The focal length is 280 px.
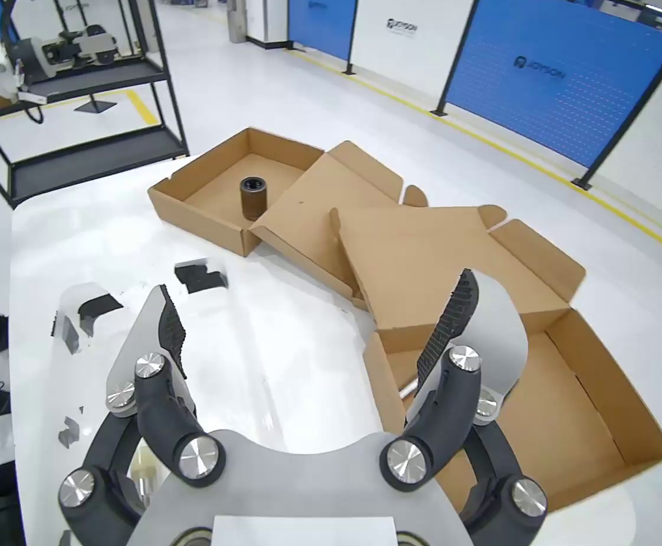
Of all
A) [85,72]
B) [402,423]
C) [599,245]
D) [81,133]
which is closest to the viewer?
[402,423]

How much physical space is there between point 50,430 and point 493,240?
0.71 metres

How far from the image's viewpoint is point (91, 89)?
978 millimetres

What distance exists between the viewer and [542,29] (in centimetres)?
187.7

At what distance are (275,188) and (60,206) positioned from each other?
43.8 centimetres

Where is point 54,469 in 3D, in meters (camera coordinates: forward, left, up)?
(0.279, 0.306, -0.218)

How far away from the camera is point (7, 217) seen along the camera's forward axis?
4.722ft

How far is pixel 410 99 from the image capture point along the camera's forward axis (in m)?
2.86

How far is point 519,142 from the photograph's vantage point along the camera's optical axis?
7.755ft

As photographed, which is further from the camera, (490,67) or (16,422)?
(490,67)

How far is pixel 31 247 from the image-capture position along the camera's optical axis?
0.46 metres

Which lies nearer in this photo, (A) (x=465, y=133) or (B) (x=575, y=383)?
(B) (x=575, y=383)

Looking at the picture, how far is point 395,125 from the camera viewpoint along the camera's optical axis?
2439 millimetres

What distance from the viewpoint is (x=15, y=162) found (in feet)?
3.94

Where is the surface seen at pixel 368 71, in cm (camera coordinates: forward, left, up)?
(322.7, -41.2, 234.2)

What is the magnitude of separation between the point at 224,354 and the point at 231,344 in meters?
0.02

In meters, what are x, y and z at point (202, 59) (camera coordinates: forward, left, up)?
(3.285, 1.604, 2.633)

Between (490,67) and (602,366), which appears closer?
(602,366)

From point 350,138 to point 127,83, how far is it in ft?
5.05

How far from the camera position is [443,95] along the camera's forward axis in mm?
2634

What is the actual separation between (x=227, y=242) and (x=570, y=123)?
2695 mm

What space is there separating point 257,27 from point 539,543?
529.9 centimetres

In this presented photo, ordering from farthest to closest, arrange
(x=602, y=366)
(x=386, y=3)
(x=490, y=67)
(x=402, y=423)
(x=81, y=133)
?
1. (x=386, y=3)
2. (x=490, y=67)
3. (x=81, y=133)
4. (x=602, y=366)
5. (x=402, y=423)
